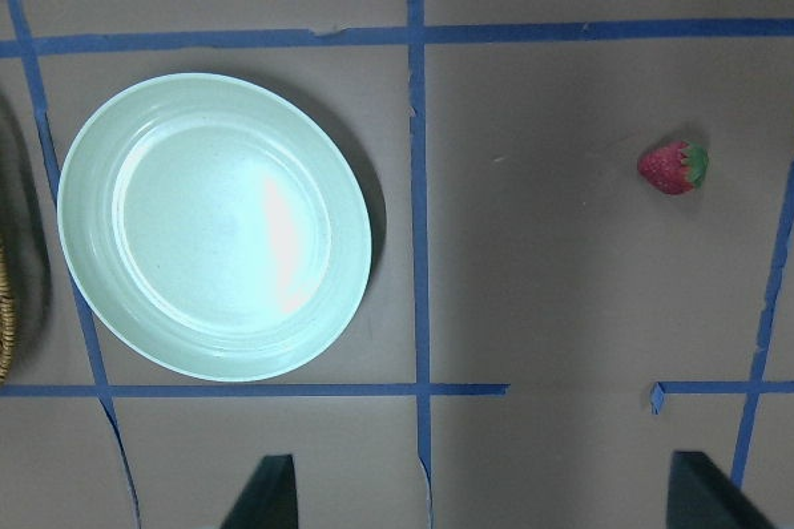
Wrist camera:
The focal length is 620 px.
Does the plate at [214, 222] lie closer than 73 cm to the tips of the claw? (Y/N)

Y

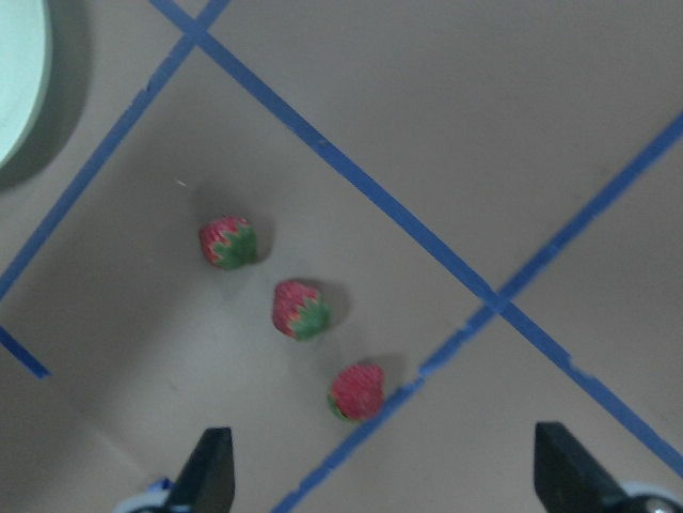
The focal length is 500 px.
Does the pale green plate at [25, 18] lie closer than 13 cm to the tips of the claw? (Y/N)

N

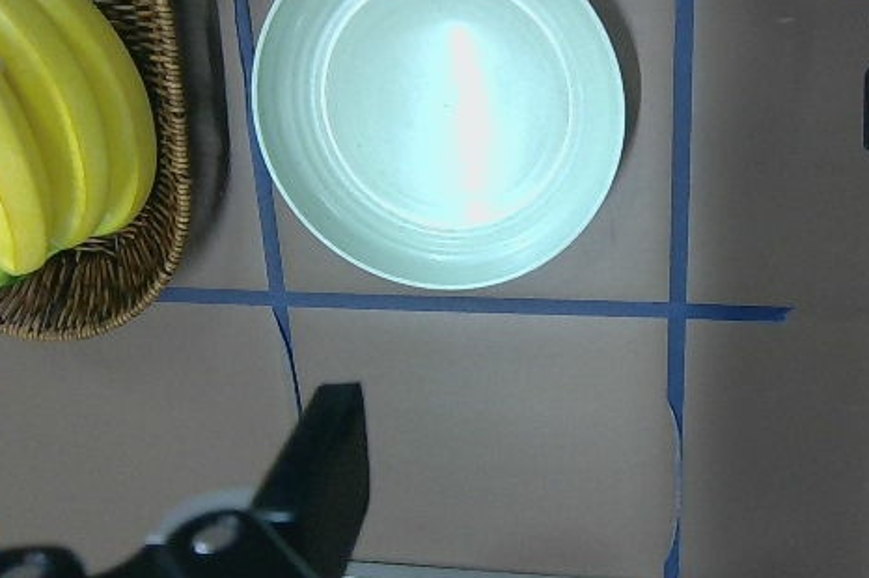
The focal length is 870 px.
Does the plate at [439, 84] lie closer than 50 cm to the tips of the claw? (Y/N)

Y

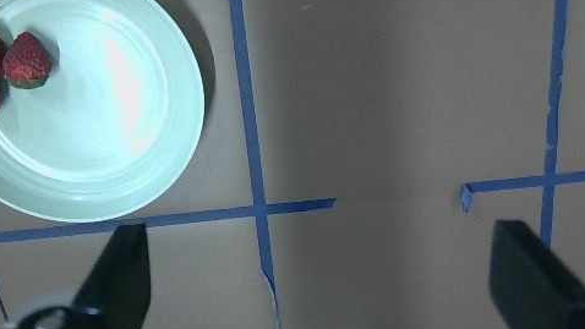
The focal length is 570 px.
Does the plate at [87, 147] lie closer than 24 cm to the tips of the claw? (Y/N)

N

